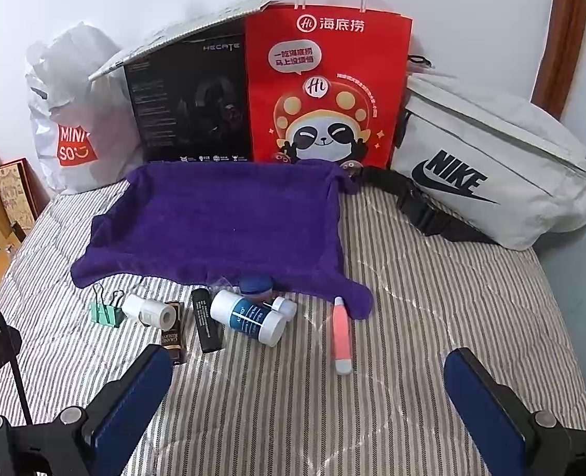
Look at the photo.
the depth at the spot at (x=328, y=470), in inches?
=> I'd say 9 in.
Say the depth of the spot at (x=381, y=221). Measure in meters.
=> Its depth is about 0.46 m.
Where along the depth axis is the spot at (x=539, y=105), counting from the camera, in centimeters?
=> 47 cm from the camera.
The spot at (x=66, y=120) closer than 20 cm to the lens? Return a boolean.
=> false
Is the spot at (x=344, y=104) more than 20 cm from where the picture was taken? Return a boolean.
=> true
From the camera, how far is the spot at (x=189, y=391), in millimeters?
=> I'd estimate 285 mm.
